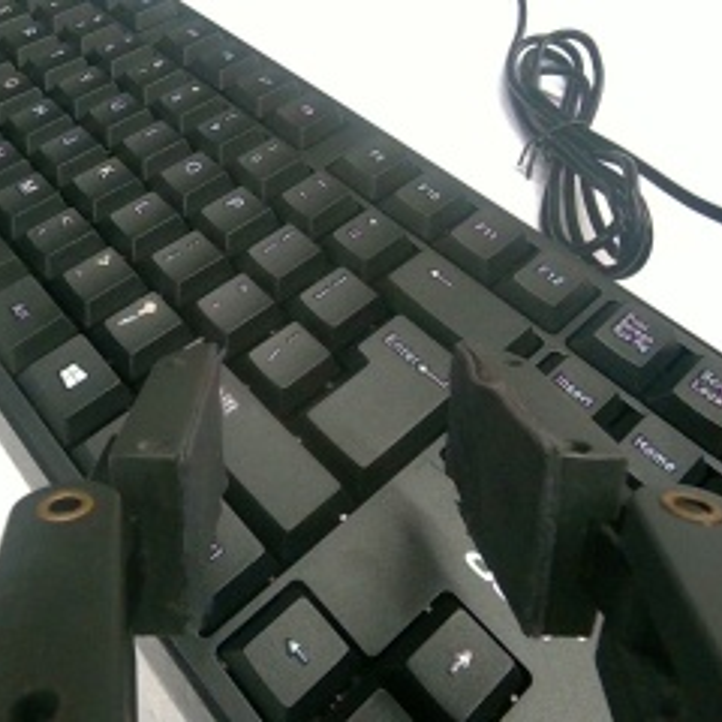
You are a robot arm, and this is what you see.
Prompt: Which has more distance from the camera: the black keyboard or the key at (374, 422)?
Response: The black keyboard

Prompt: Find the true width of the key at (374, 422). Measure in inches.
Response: Approximately 0.8 inches

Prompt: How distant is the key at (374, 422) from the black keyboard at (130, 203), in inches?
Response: Approximately 3.4 inches

